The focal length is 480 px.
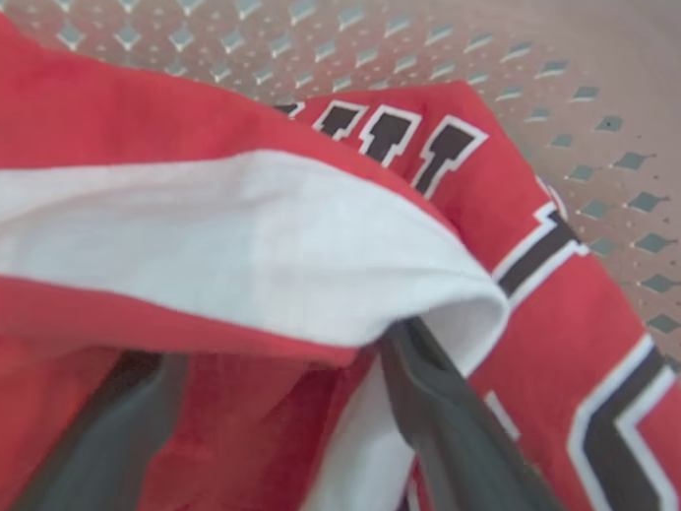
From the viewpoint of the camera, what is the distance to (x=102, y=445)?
0.07 meters

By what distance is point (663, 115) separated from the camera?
13.1cm

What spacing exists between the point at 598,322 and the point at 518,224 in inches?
0.99

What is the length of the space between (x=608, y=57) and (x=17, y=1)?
13.4cm

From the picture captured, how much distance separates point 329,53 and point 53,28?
6.3 centimetres

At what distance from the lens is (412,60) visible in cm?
13.1

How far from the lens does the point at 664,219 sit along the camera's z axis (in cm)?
14.5

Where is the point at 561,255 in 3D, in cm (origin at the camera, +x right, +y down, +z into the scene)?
(4.5, 0.0, 10.1)

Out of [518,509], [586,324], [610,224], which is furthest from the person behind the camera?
[610,224]

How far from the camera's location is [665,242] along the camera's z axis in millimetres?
146

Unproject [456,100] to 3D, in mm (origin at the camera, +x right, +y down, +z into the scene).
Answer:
(30, -40, 127)

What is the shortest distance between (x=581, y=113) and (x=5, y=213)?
0.485 ft

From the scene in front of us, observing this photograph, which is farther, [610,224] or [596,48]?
[610,224]

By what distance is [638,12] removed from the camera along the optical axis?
11.3 centimetres

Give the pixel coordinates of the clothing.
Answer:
(67, 215)

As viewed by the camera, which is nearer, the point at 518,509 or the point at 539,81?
the point at 518,509

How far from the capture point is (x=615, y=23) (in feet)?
0.38

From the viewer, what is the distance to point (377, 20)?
11.3 centimetres
